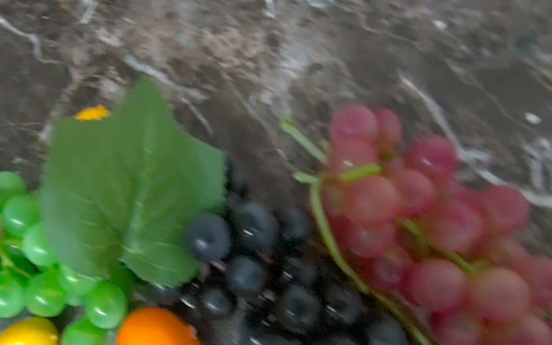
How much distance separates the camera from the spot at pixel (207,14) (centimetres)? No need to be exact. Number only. 23
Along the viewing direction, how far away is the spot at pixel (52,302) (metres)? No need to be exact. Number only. 0.16
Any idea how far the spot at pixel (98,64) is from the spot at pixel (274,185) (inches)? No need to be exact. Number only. 4
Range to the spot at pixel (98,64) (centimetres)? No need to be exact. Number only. 22
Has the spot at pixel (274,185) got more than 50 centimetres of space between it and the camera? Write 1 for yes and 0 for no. 0
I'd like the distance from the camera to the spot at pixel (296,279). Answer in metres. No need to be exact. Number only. 0.18
